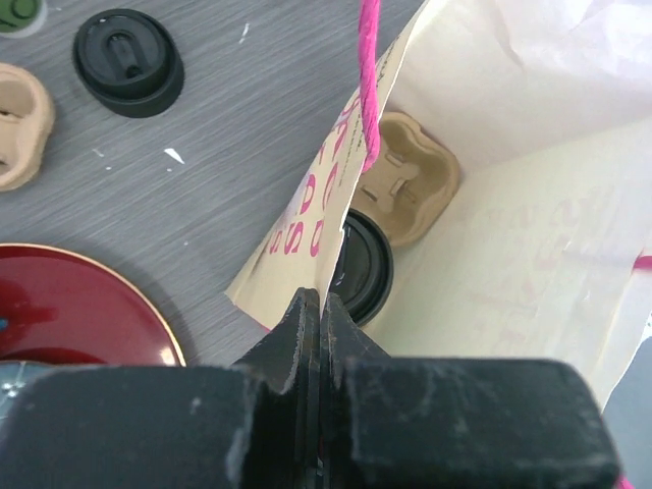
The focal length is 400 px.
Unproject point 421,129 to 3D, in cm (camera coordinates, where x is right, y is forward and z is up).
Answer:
(7.8, 33.0, 9.7)

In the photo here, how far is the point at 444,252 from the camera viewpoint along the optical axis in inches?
11.95

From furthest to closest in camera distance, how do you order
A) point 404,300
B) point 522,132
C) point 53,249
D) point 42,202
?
point 42,202 → point 53,249 → point 404,300 → point 522,132

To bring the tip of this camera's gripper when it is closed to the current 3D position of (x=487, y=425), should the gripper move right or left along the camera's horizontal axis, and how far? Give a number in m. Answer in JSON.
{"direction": "right", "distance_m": 0.016}

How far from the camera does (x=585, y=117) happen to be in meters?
0.227

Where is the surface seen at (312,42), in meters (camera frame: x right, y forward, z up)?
(-0.015, 0.411, 0.211)

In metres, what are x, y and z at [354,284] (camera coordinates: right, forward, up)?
(0.017, 0.251, -0.024)

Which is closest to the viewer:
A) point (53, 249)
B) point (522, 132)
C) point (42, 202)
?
point (522, 132)

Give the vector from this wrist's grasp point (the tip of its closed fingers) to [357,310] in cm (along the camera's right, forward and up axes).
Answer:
(2.2, 9.9, -2.1)

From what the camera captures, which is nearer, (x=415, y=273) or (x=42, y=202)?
(x=415, y=273)

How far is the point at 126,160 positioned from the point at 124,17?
124 mm

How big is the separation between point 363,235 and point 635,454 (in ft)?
1.410

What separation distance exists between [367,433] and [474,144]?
0.311 meters

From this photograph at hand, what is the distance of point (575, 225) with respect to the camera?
207 mm

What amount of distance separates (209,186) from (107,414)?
37.8 cm

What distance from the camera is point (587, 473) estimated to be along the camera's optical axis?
2.9cm

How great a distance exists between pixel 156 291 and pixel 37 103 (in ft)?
0.602

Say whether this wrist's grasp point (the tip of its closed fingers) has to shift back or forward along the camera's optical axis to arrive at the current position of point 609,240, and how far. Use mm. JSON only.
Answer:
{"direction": "forward", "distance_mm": 36}

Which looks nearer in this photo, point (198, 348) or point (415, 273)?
point (415, 273)

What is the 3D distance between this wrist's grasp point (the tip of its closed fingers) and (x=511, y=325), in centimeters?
12.2

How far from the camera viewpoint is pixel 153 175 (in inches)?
15.07

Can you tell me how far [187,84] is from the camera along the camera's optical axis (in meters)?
0.392

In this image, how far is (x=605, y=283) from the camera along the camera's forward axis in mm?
177

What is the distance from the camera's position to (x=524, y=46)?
0.733 feet

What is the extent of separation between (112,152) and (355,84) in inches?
9.82

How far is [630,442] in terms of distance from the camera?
0.433 metres
